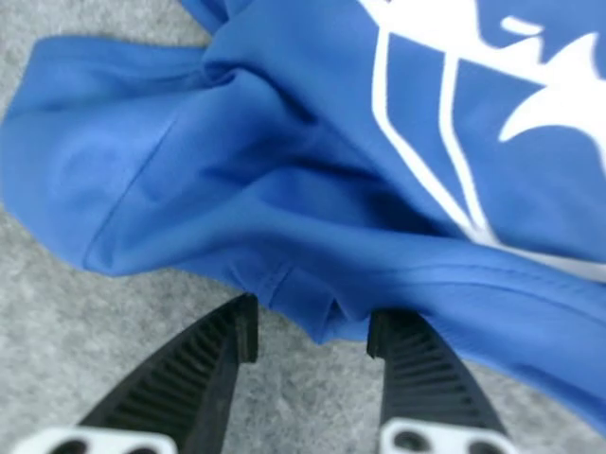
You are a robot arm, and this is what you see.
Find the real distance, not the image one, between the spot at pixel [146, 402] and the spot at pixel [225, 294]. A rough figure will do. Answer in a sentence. Between the spot at pixel [146, 402] and the spot at pixel [225, 294], the distance is 9 centimetres.
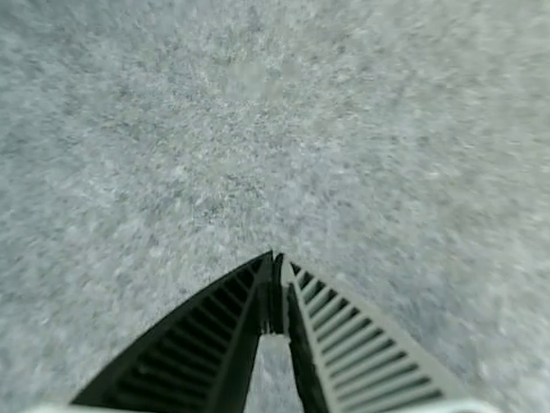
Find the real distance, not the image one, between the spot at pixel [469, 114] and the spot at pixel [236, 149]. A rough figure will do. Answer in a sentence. Between the spot at pixel [469, 114] and the spot at pixel [236, 149], the distance is 12 centimetres.
